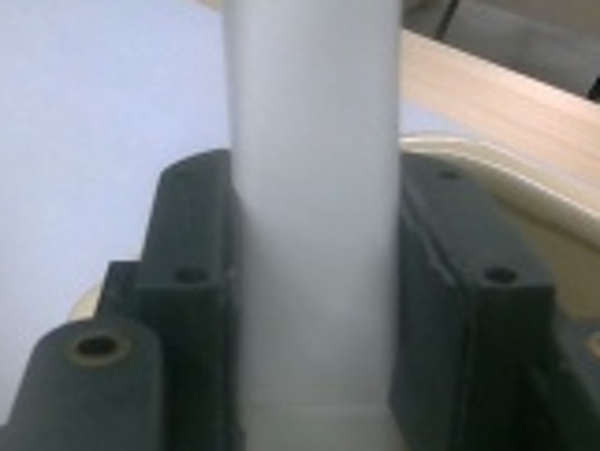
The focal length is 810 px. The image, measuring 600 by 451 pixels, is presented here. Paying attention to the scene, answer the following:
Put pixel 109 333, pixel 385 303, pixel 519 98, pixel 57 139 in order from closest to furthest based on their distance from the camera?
1. pixel 109 333
2. pixel 385 303
3. pixel 57 139
4. pixel 519 98

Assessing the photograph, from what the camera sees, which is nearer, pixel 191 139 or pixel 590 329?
pixel 590 329

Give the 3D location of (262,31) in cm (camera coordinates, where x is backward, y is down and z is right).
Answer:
(-9.3, -2.3, -0.4)

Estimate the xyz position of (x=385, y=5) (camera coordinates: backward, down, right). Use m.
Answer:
(-0.096, -0.026, 0.010)

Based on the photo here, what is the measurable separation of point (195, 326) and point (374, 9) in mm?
44

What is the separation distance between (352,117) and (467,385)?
3.3cm

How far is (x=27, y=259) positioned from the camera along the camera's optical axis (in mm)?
271

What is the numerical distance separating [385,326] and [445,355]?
0.043ft

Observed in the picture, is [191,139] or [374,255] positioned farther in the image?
[191,139]

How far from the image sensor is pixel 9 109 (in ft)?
1.152

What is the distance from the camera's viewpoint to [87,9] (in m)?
0.441

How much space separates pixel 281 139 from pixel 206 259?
0.75 inches

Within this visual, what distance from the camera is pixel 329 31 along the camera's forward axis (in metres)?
0.093

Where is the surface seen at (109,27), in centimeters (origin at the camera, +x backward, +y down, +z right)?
(-42.3, -10.6, -10.2)

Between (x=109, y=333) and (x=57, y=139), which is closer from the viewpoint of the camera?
(x=109, y=333)

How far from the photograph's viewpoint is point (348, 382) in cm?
9.2

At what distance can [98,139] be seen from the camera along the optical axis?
0.333 m

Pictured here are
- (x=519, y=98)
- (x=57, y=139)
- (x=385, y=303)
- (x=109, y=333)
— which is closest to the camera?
(x=109, y=333)

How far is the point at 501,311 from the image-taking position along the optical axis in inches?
2.99

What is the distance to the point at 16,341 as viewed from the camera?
241 mm

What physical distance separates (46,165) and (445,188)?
0.818ft

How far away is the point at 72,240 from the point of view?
281 millimetres
